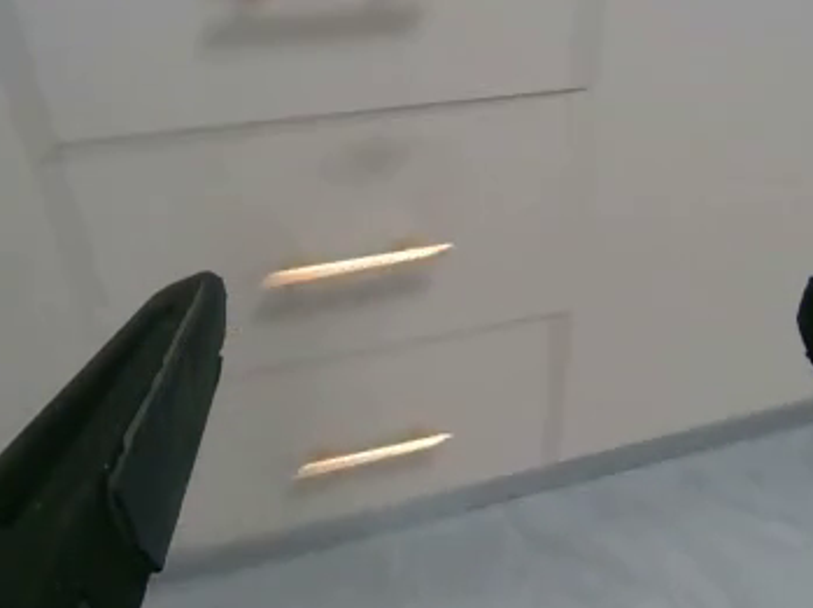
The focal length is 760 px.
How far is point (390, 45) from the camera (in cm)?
49.7
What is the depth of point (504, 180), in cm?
58.4
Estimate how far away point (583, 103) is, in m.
0.568
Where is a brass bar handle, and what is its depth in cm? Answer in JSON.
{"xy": [304, 273], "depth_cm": 57.2}
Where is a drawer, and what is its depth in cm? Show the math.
Location: (164, 57)
Edge pixels: (19, 19), (576, 19)
Size in the image = 576 - 19 = 557 px
True size ~ 34.4 cm
Distance from the camera = focal length * true size / size in the image = 760 * 34.4 / 557 = 46.9 cm
